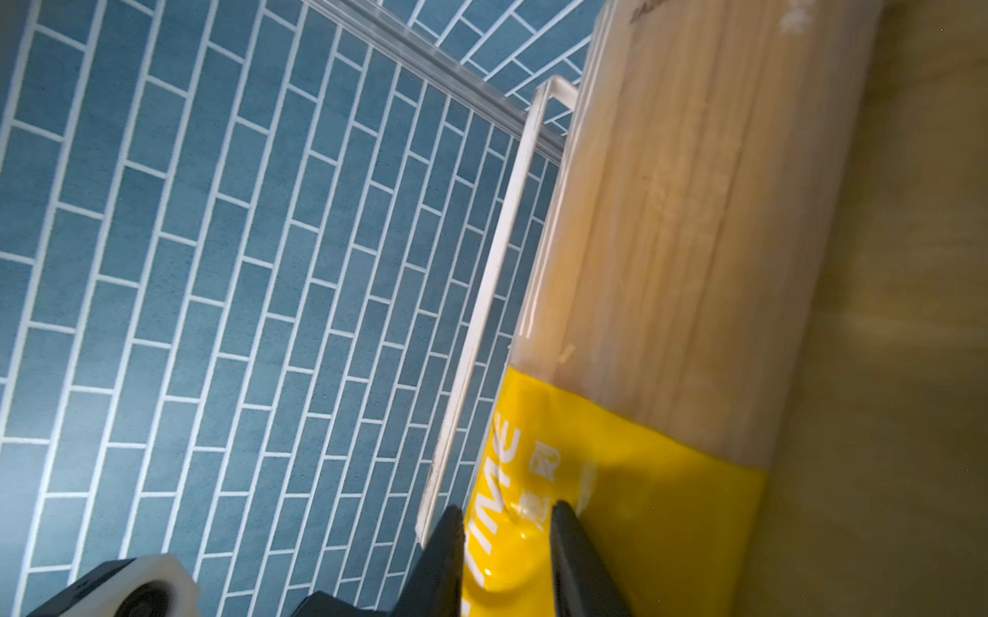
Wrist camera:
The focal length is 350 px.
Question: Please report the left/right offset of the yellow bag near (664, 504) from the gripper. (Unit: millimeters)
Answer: right by 37

